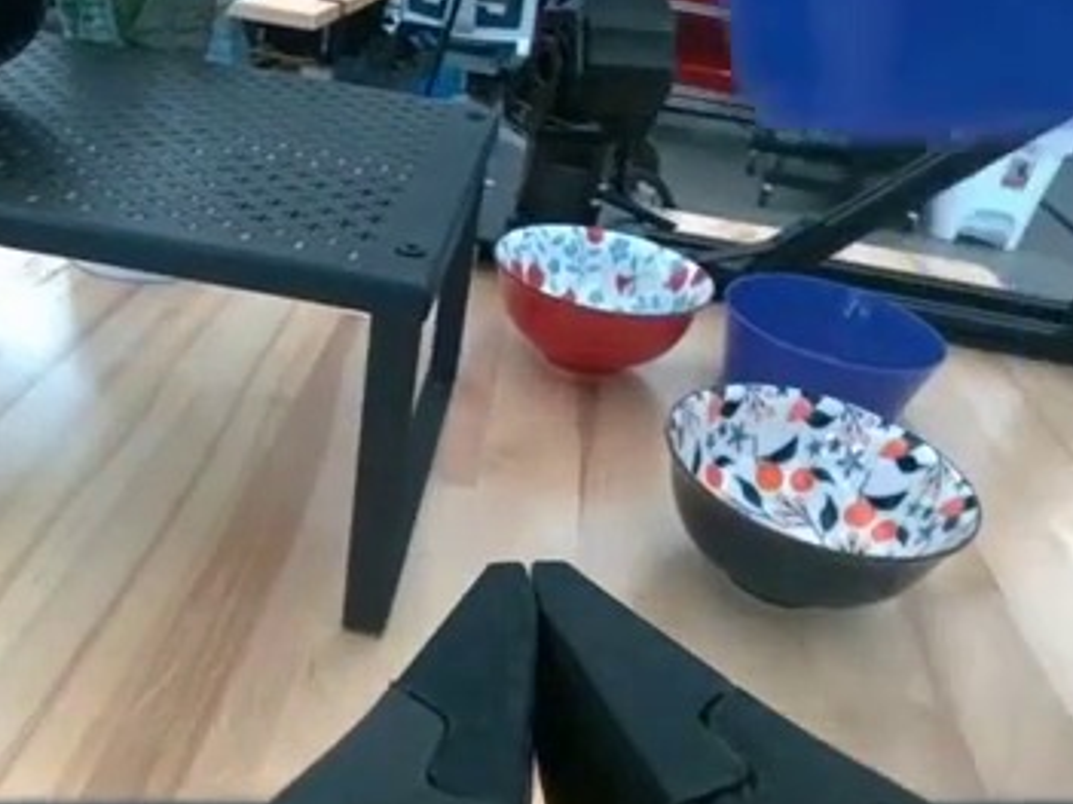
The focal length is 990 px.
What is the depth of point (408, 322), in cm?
28.0
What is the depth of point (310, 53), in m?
1.94
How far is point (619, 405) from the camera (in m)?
0.52
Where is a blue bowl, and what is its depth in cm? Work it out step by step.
Position in the image: (875, 343)
Opposite edges: (726, 319), (932, 366)
Apparent span = sqrt((932 - 726)**2 + (366 - 319)**2) = 211 px
Actual span ~ 11.0 cm
Distance = focal length * actual span / apparent span = 990 * 11.0 / 211 = 51.6 cm
